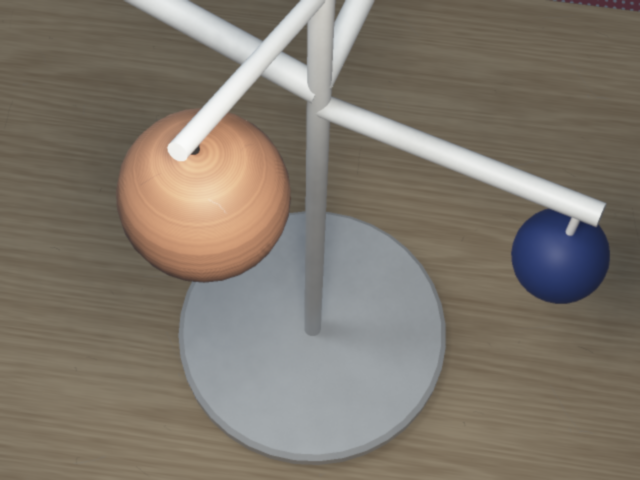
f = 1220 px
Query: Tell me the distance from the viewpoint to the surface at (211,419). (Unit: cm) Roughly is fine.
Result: 70 centimeters
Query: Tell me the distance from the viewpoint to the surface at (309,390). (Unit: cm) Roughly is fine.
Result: 70 centimeters
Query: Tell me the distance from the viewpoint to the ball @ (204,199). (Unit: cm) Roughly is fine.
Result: 37 centimeters
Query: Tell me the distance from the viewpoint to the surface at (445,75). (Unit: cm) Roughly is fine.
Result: 81 centimeters
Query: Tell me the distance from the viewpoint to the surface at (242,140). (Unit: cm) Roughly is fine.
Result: 38 centimeters
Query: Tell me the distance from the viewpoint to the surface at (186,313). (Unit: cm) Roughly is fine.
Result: 72 centimeters
